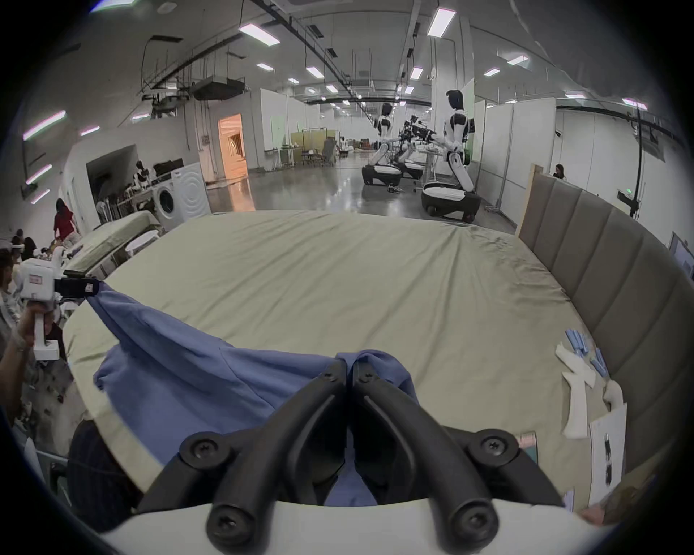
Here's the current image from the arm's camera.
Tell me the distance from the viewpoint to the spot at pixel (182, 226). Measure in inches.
39.9 inches
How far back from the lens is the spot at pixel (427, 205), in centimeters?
223.6 centimeters
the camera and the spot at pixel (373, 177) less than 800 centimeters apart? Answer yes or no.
yes
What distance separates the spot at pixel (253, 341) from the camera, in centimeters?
36.3 centimeters
